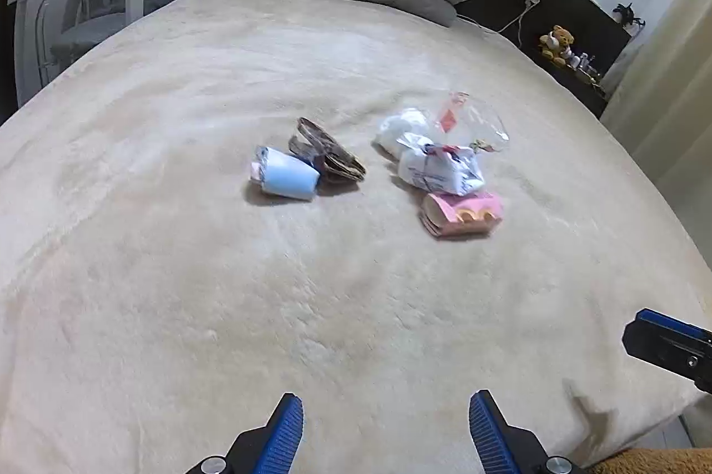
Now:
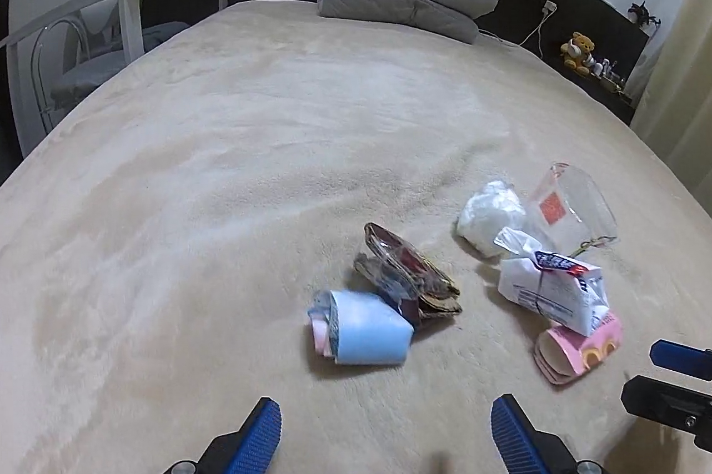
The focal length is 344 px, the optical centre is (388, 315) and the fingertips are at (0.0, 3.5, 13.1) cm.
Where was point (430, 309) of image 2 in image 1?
[334, 166]
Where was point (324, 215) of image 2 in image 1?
[276, 121]
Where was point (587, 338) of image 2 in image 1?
[461, 199]
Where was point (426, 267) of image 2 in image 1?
[335, 142]
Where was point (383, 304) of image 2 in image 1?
[301, 161]
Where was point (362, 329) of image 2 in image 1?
[282, 169]
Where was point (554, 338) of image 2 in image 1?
[434, 200]
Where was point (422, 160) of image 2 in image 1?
[358, 95]
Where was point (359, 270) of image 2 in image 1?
[292, 149]
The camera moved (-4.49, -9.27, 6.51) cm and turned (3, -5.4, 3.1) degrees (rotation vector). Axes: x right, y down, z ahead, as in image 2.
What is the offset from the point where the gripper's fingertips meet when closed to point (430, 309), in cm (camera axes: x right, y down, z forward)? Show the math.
Match in image 1: (334, 166)
Lens distortion: too large to triangulate
Depth by eye ≈ 17.8 cm
Right of the camera = (x - centre x) * depth / focal length = (430 - 388) * 17.8 / 344 = 2.2 cm
Down from the camera = (y - centre y) * depth / focal length = (309 - 315) * 17.8 / 344 = -0.3 cm
Offset = (right, down, depth) - fingertips = (2.2, -0.3, 17.8) - (0.0, 3.5, 13.1) = (2.2, -3.8, 4.7) cm
Would closing now pinch that exact spot? no
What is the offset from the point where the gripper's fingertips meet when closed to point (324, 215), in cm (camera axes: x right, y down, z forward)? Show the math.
Match in image 1: (276, 121)
Lens distortion: too large to triangulate
Depth by eye ≈ 22.5 cm
Right of the camera ≈ -4.4 cm
Down from the camera ≈ -6.9 cm
Offset = (right, down, depth) - fingertips = (-4.4, -6.9, 22.5) - (0.0, 3.5, 13.1) = (-4.4, -10.4, 9.4) cm
Would closing now pinch that exact spot? no
